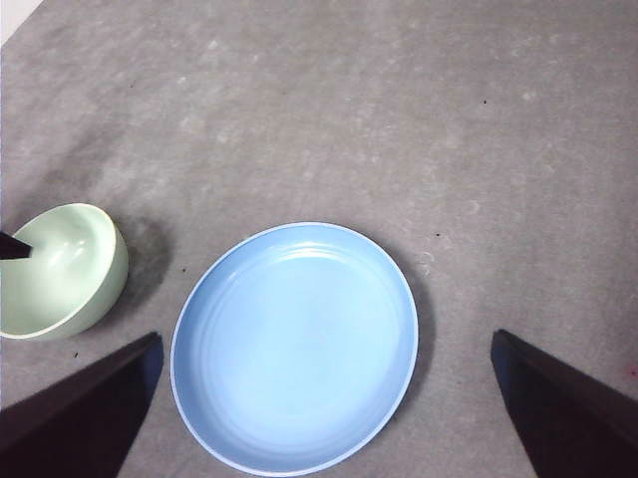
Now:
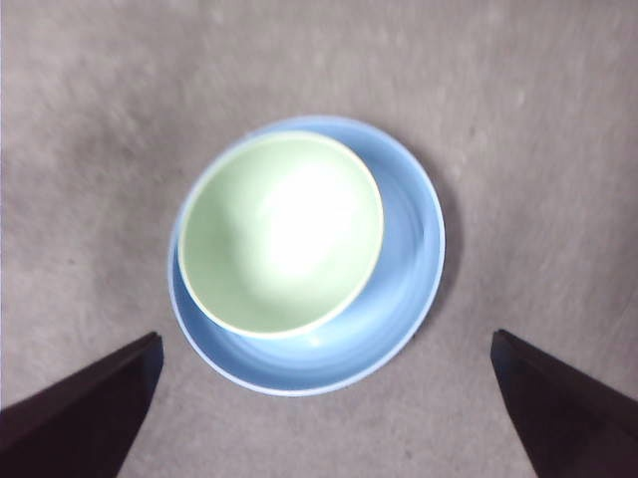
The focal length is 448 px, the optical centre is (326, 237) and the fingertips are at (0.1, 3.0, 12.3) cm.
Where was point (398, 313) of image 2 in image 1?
[379, 395]
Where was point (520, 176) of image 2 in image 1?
[480, 272]
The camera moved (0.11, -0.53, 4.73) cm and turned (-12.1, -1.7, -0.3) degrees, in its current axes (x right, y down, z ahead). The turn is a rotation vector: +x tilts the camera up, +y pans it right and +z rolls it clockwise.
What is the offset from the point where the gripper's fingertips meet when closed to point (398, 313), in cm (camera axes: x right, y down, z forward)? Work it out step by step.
Match in image 1: (379, 395)
Lens distortion: small
Corrected for the turn = (379, 395) rotated by (12.1, 1.7, 0.3) degrees = (389, 295)
Disparity in y = 295 - 313 = -18 px
Pixels from centre = 295 - 237 = 58 px
Depth = (focal length * move down - pixels from centre * move ahead) / disparity = (448 * (-0.53) - 58 * 4.73) / (-18) = (-237.44 - 274.34) / (-18) = -511.78 / (-18) = 28.4 cm
Right of the camera = (x - centre x) * depth / focal length = (398 - 326) * 28.4 / 448 = 4.6 cm
Down from the camera = (y - centre y) * depth / focal length = (313 - 237) * 28.4 / 448 = 4.8 cm
From the fingertips = (right, down, depth) - fingertips = (4.6, 4.8, 28.4) - (0.1, 3.0, 12.3) = (4.5, 1.8, 16.1) cm
Would closing now pinch that exact spot? no
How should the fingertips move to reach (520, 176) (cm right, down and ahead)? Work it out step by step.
Match in image 1: (480, 272)
Lens distortion: small
Corrected for the turn = (480, 272) rotated by (12.1, 1.7, 0.3) degrees = (496, 178)
Disparity in x = 496 - 520 = -24 px
Pixels from centre = 496 - 326 = 170 px
Depth = (focal length * move right - pixels from centre * move ahead) / disparity = (448 * 0.11 - 170 * 4.73) / (-24) = (49.28 - 804.1) / (-24) = -754.82 / (-24) = 31.5 cm
Right of the camera = (x - centre x) * depth / focal length = (520 - 326) * 31.5 / 448 = 13.6 cm
Down from the camera = (y - centre y) * depth / focal length = (176 - 237) * 31.5 / 448 = -4.3 cm
From the fingertips = (right, down, depth) - fingertips = (13.6, -4.3, 31.5) - (0.1, 3.0, 12.3) = (13.5, -7.3, 19.2) cm
Would closing now pinch that exact spot? no
